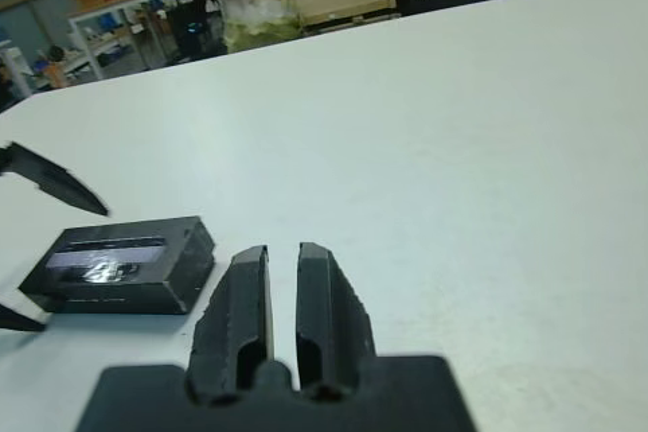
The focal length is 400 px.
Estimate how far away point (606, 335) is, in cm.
16.0
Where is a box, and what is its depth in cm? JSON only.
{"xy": [137, 268], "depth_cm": 22.9}
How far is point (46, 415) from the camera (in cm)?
20.0
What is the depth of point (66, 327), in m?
0.249
